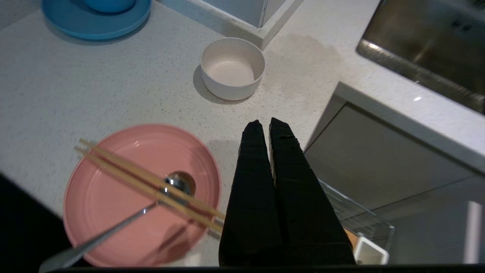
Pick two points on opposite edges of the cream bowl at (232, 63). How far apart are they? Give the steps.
Real span ≈ 12.1 cm
Endpoints: (224, 100), (238, 38)
Apparent span = √((238 − 224)² + (100 − 38)²) = 64 px
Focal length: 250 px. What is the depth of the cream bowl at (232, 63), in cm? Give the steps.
Distance from the camera = focal length × real span / apparent span = 250 × 12.1 / 64 = 47.3 cm
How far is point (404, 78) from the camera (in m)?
0.538
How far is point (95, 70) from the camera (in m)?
0.457
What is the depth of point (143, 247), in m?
0.311
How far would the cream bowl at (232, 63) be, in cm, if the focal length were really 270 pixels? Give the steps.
Distance from the camera = focal length × real span / apparent span = 270 × 12.1 / 64 = 51.0 cm
